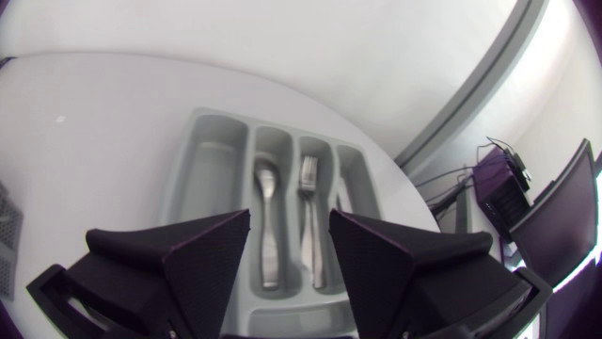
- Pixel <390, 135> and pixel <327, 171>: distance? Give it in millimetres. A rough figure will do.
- I'd say 547 millimetres.
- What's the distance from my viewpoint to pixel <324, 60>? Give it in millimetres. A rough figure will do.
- Estimated at 508 millimetres.
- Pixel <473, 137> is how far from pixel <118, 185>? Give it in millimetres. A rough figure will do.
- The distance is about 1265 millimetres.
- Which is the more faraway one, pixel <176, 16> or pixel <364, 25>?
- The more distant is pixel <364, 25>.
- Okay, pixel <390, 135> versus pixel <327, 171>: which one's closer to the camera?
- It looks like pixel <327, 171> is nearer.
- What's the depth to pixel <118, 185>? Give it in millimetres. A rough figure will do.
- I'd estimate 210 millimetres.
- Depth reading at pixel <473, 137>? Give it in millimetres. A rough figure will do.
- About 773 millimetres.
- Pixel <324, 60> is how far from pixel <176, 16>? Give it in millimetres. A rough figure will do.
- Just about 390 millimetres.
